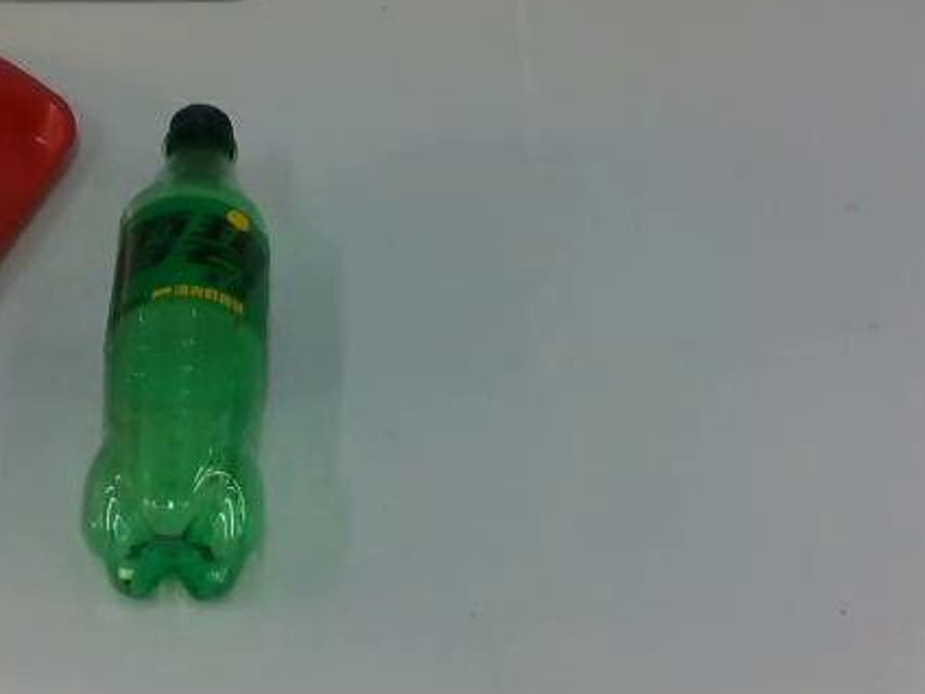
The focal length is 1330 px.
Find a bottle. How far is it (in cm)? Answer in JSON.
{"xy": [175, 507], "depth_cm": 44.0}
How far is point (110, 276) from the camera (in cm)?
57.9
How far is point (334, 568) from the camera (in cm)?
47.6
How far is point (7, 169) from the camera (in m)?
0.623
